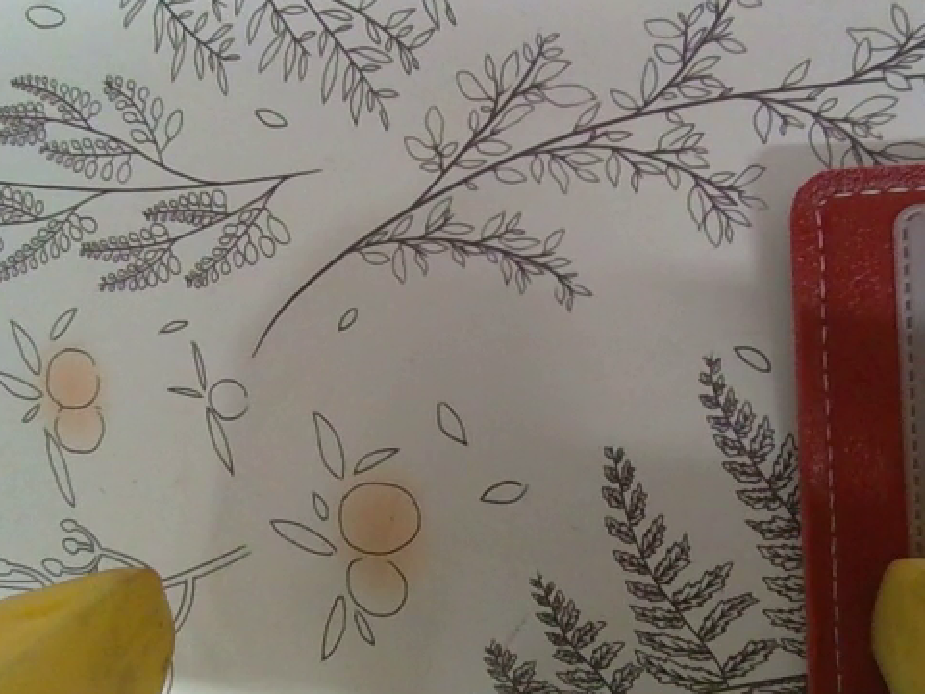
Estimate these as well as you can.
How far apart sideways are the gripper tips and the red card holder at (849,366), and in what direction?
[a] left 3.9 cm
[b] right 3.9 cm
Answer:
b
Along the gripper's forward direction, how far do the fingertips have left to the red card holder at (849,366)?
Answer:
1.2 cm
